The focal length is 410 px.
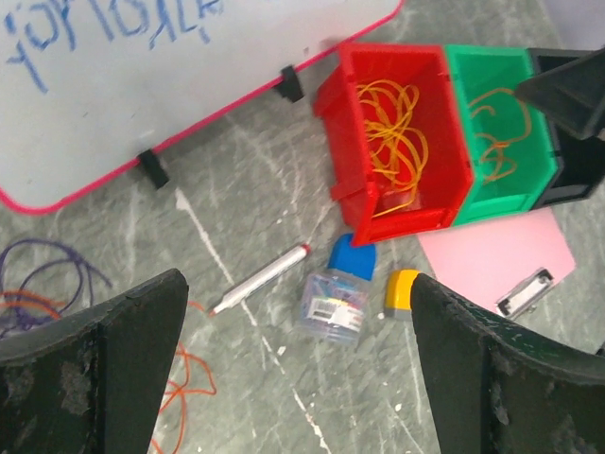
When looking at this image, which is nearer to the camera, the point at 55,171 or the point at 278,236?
the point at 55,171

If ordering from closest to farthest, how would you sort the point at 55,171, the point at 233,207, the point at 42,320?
the point at 55,171, the point at 42,320, the point at 233,207

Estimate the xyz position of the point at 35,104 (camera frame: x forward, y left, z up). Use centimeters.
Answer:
(26.0, 16.8, 7.7)

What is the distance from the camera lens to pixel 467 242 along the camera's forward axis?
0.48 m

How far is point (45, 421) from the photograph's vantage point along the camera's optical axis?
72 mm

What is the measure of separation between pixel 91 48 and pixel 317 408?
0.34m

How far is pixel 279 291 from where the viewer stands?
0.39 meters

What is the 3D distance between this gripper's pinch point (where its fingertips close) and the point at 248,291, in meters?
0.23

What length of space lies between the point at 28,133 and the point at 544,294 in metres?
0.57

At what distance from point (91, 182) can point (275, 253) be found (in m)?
0.17

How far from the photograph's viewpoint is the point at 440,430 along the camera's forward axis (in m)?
0.11

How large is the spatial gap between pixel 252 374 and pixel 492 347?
320mm

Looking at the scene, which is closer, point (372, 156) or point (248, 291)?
point (248, 291)

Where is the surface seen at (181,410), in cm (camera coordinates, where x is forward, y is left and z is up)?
(34.4, 10.1, -15.4)

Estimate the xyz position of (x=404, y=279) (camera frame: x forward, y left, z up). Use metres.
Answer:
(0.418, -0.105, -0.054)

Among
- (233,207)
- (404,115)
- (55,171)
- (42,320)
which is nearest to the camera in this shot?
(55,171)

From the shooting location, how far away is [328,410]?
39.0 cm

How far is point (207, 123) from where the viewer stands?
1.170 feet

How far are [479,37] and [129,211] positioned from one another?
491 millimetres

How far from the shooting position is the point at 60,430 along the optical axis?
0.08m

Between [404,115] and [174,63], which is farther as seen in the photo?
[404,115]

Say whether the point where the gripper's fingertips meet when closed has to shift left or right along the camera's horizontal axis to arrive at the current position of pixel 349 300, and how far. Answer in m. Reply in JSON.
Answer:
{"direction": "right", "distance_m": 0.043}

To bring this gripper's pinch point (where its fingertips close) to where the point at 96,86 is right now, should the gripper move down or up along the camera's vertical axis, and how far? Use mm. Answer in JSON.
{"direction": "up", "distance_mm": 113}

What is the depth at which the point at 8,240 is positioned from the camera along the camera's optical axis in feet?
1.04

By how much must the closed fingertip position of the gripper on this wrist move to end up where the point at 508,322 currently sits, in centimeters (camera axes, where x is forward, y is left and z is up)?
(-5.3, -5.1, -0.4)

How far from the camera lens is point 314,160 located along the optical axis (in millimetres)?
422

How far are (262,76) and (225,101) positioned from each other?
0.04m
